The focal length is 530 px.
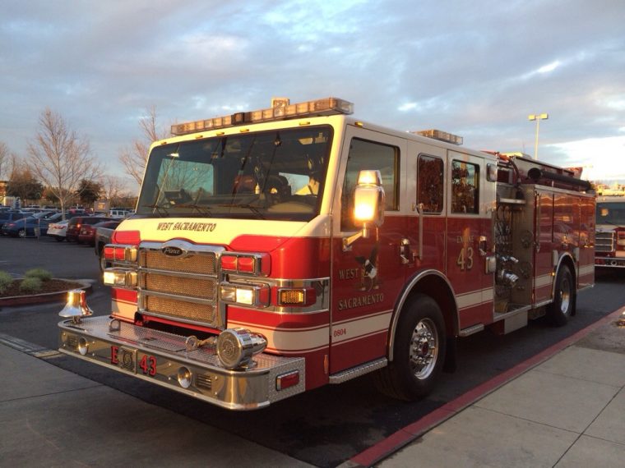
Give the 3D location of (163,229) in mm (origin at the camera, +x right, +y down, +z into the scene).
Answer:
(-1258, -38, 4453)

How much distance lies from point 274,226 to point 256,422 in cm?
185

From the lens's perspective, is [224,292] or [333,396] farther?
[333,396]

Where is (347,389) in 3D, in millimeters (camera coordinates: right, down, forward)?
(360, 1606, 5445)

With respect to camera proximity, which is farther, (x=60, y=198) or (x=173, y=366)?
(x=60, y=198)

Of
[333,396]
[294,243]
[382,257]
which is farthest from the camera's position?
[333,396]

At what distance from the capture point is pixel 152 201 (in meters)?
5.08

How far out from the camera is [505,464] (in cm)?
374

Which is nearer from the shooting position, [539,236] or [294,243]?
[294,243]

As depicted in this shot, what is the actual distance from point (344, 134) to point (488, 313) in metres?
3.21

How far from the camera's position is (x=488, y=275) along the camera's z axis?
6.09 metres

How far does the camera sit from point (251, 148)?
4.46 meters

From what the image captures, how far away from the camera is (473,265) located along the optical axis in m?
5.79

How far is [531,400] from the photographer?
4.96 m

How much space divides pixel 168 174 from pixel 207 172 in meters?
0.55

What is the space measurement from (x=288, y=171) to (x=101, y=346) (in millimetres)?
2034

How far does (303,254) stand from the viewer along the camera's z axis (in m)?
3.65

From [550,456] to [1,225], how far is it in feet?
114

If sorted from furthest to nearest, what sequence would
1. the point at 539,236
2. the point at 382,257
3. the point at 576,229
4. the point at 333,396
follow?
the point at 576,229, the point at 539,236, the point at 333,396, the point at 382,257

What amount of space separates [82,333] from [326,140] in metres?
2.54

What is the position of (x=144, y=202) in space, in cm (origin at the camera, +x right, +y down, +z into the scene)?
(-164, -31, 515)

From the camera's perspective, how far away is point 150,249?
14.4 ft

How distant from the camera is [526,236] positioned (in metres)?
7.23
